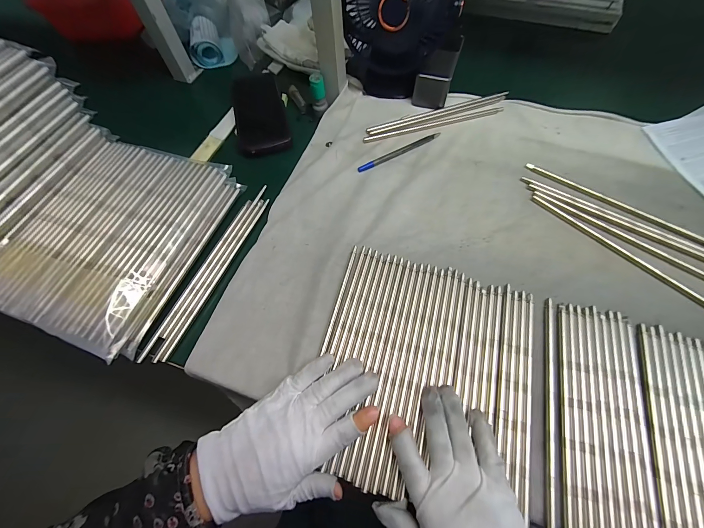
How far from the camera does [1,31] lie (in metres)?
1.018

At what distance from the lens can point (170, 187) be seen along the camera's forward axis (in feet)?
1.211

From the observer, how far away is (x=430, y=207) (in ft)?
1.281

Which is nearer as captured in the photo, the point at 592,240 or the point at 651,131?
the point at 592,240

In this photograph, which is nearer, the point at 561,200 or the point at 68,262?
the point at 68,262

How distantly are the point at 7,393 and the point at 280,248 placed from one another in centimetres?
164.6

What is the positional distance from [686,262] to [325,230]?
42.6 cm

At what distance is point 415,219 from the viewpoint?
1.260 feet

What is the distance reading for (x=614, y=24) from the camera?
1.814 ft

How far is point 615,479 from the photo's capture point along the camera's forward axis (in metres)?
0.249

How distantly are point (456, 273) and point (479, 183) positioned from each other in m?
0.144

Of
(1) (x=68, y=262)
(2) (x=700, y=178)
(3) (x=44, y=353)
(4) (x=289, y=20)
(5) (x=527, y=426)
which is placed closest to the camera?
(5) (x=527, y=426)

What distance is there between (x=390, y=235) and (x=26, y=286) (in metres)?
0.401

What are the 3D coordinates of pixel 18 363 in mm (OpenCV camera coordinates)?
(-1342, 398, 1195)

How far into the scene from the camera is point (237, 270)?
1.180 ft

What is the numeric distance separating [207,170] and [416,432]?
1.244 feet

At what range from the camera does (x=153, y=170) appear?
380mm

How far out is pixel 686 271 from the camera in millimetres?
336

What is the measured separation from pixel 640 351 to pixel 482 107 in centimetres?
39.0

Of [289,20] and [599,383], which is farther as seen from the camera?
[289,20]

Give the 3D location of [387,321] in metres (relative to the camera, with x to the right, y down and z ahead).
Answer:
(0.039, 0.062, 0.321)

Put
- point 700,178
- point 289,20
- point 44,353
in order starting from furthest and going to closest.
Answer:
1. point 44,353
2. point 289,20
3. point 700,178

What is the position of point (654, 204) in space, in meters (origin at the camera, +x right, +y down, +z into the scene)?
(0.395, -0.078, 0.388)
